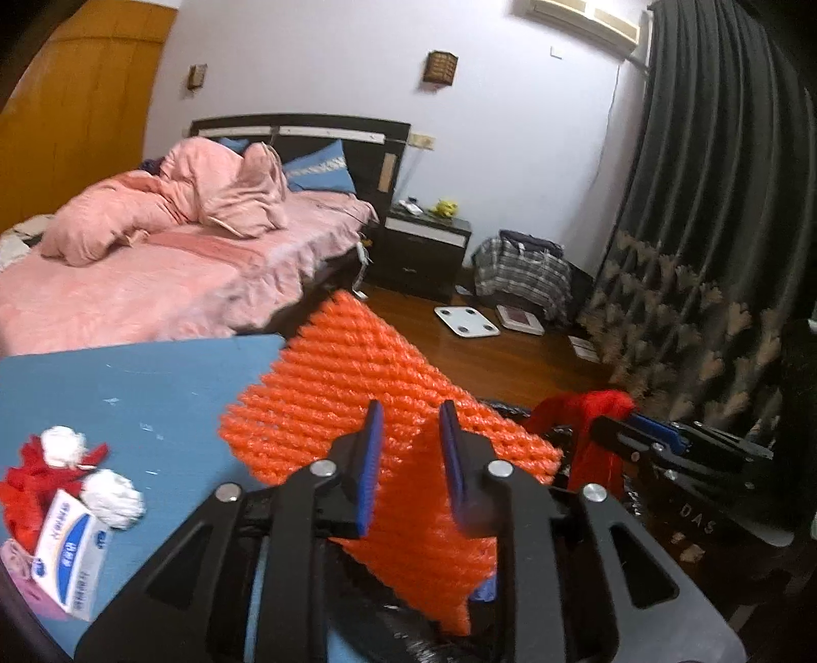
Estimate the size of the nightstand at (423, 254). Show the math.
True size ≈ 51.5 cm
Opposite edges: (374, 242), (461, 263)
Size in the image = sqrt((461 - 374)^2 + (263 - 242)^2) = 89 px
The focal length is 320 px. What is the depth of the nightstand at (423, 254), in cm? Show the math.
Depth = focal length * true size / size in the image = 320 * 51.5 / 89 = 185.2 cm
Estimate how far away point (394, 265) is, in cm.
180.7
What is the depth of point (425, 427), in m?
0.123
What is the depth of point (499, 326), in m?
1.768
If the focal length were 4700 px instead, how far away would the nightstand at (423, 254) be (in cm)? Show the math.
Depth = focal length * true size / size in the image = 4700 * 51.5 / 89 = 2719.7 cm
